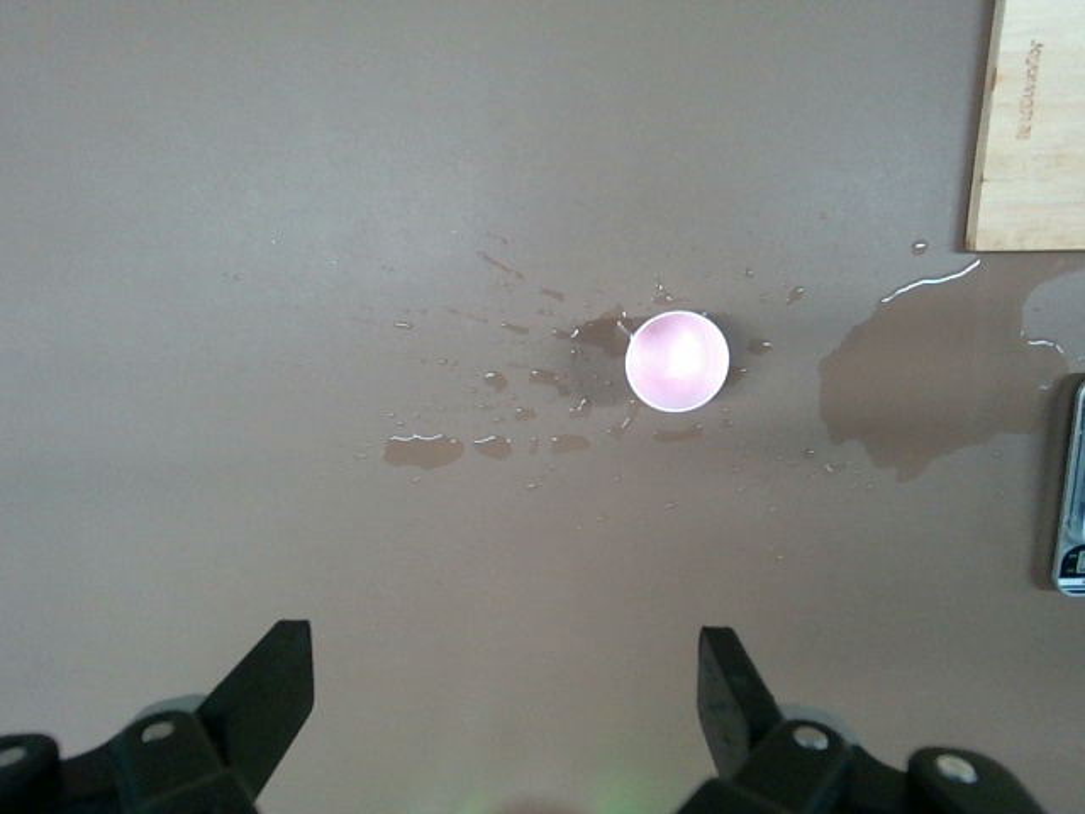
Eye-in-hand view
For the pale pink round-rimmed plastic cup, is its width over 10 cm?

Nope

